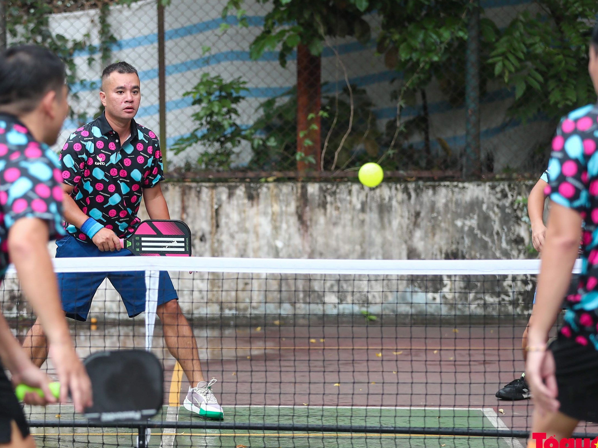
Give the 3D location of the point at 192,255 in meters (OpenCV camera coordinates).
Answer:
(-1.12, 0.33, 15.73)

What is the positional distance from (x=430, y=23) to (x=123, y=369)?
10.9 metres

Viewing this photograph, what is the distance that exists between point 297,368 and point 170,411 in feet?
9.10

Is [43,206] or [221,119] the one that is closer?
[43,206]

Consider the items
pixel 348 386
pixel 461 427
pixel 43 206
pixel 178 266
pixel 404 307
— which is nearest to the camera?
pixel 43 206

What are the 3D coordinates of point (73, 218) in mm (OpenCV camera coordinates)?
(-1310, -29, 8712)

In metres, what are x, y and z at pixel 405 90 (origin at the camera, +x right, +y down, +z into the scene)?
(1.17, -1.47, 16.49)

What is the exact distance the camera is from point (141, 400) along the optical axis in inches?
191

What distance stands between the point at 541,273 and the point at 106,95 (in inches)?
215

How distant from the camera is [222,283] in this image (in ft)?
47.8

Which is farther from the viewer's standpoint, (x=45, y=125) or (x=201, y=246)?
(x=201, y=246)

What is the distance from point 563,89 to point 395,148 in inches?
87.3

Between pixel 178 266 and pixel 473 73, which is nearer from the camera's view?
pixel 178 266

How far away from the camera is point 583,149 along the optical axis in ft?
13.7

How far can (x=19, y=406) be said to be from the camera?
4.53 meters

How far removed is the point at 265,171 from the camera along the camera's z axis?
16.0 metres

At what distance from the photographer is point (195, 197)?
15.7 metres

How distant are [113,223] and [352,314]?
1975 millimetres

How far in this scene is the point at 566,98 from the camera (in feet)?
49.7

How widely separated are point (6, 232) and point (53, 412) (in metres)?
5.32

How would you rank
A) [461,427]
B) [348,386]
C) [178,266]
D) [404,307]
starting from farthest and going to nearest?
[404,307] > [348,386] > [461,427] > [178,266]

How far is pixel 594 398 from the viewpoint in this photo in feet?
14.7

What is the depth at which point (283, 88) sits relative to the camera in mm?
16564
